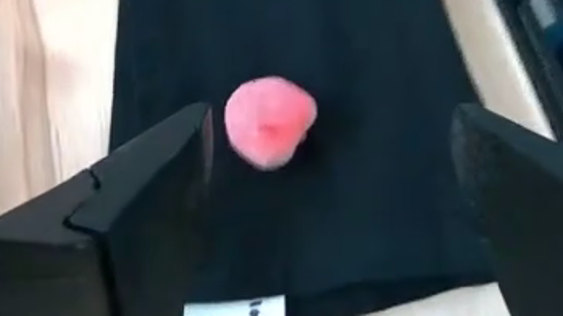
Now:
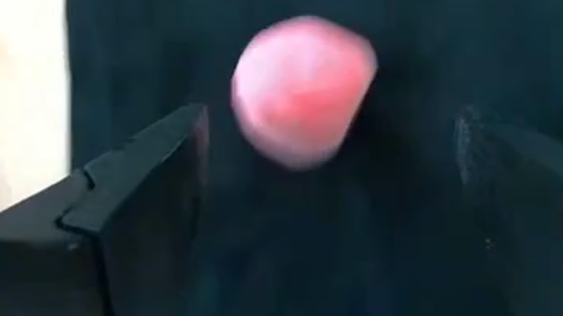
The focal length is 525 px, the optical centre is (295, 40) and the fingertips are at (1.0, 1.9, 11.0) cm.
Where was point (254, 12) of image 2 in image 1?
[240, 63]
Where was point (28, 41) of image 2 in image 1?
[87, 67]
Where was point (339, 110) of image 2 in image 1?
[292, 137]
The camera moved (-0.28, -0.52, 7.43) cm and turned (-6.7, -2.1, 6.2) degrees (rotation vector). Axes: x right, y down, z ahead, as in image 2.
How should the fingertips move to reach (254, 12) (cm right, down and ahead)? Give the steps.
Same point in image 1: (240, 63)
Lens distortion: small
Without the rotation = (240, 63) rotated by (6.7, 2.1, -6.2) degrees = (259, 6)
Parallax in y = 6 - 12 = -6 px, too small to triangulate
Depth ~ 15.7 cm
Right of the camera = (x - centre x) * depth / focal length = (254 - 295) * 15.7 / 525 = -1.2 cm
Down from the camera = (y - centre y) * depth / focal length = (12 - 40) * 15.7 / 525 = -0.8 cm
From the fingertips = (right, down, depth) - fingertips = (-1.2, -0.8, 15.7) - (1.0, 1.9, 11.0) = (-2.2, -2.7, 4.7) cm
Would closing now pinch that exact spot? no
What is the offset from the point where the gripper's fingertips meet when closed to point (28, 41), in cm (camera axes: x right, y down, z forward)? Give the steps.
Same point in image 1: (87, 67)
Lens distortion: small
Without the rotation = (87, 67) rotated by (6.7, 2.1, -6.2) degrees = (110, 27)
Parallax in x = 110 - 28 = 82 px
Pixels from centre = 110 - 295 = -185 px
Depth = (focal length * move right - pixels from centre * move ahead) / parallax = (525 * (-0.28) - (-185) * 7.43) / 82 = (-147 - (-1374.55)) / 82 = 1227.55 / 82 = 15.0 cm
Right of the camera = (x - centre x) * depth / focal length = (28 - 295) * 15.0 / 525 = -7.6 cm
Down from the camera = (y - centre y) * depth / focal length = (41 - 40) * 15.0 / 525 = 0.0 cm
From the fingertips = (right, down, depth) - fingertips = (-7.6, 0.0, 15.0) - (1.0, 1.9, 11.0) = (-8.6, -1.9, 4.0) cm
Would closing now pinch that exact spot? no
